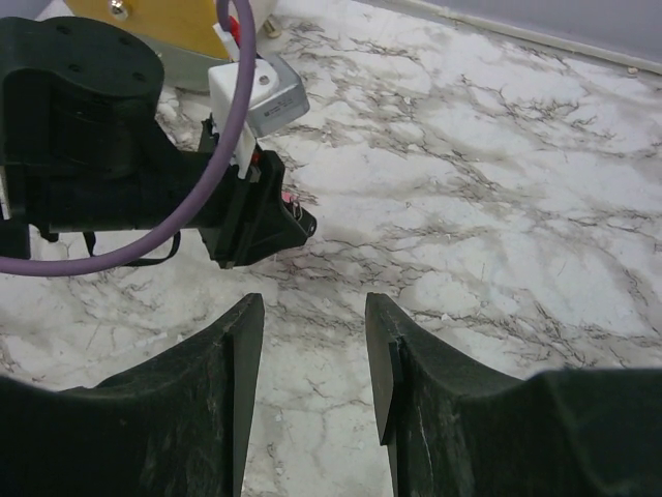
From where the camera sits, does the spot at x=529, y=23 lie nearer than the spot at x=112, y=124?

no

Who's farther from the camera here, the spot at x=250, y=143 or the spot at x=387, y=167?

the spot at x=387, y=167

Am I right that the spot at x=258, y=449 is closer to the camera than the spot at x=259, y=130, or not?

no

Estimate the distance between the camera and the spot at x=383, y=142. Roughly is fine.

501 millimeters

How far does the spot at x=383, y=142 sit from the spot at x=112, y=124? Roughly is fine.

353 millimeters

